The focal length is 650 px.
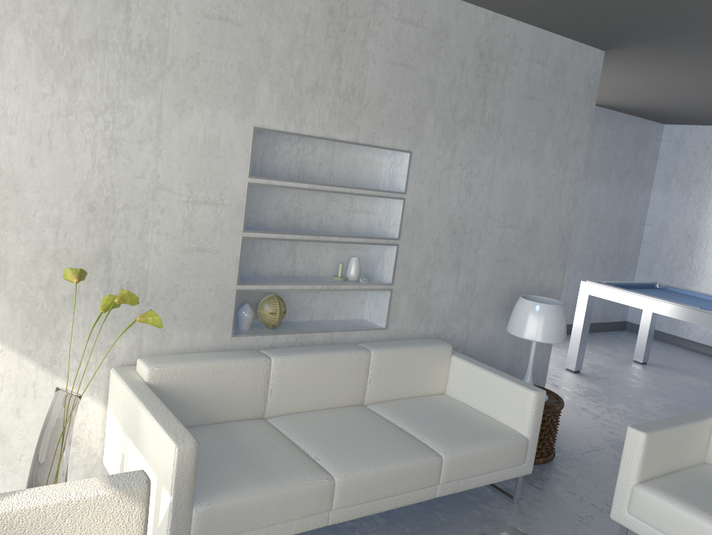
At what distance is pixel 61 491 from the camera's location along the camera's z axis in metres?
1.79

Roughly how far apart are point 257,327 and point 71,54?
1.51 meters

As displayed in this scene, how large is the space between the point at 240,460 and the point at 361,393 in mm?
920

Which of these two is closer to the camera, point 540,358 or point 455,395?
point 455,395

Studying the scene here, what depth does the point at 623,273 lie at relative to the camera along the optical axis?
7.74 metres

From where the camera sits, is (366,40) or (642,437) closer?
(642,437)

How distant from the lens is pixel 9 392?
102 inches

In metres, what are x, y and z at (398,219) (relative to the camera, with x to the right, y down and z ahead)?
(0.23, -0.26, 3.56)

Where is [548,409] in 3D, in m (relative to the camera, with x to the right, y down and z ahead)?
(1.09, 0.81, 3.72)

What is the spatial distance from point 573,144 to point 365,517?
2683mm

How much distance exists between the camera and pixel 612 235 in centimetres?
747

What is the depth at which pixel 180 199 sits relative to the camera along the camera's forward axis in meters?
2.83

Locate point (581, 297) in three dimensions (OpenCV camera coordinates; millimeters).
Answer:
(1983, 260, 5735)

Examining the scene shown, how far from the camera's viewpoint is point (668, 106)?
622 centimetres

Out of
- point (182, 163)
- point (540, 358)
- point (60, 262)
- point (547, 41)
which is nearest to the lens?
point (60, 262)

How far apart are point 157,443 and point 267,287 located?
3.46 feet

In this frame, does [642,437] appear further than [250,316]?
No

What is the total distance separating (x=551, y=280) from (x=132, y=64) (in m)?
2.98

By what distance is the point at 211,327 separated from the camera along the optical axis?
3038 mm

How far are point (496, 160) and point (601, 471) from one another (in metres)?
1.92

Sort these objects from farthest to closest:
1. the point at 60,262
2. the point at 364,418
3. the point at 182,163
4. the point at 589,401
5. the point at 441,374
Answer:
the point at 589,401, the point at 441,374, the point at 364,418, the point at 182,163, the point at 60,262

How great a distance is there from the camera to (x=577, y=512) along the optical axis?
3276mm

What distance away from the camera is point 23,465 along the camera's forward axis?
2.69 meters
